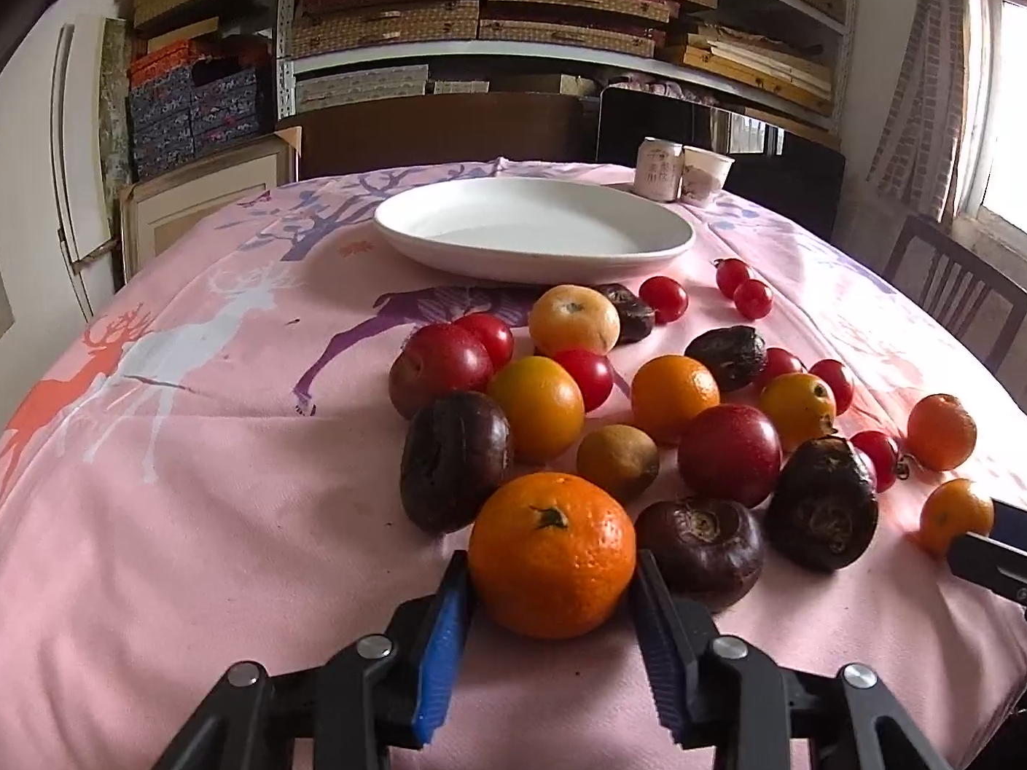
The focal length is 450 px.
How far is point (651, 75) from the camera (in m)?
1.038
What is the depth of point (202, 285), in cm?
27.0
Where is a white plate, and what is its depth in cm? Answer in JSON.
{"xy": [534, 231], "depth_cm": 36.1}
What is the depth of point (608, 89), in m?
0.942
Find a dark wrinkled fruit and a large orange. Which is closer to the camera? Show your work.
Dark wrinkled fruit: at (457, 448), depth ≈ 13.0 cm
Large orange: at (550, 546), depth ≈ 10.0 cm
Comparison: 10.0 < 13.0
Closer to the camera: large orange
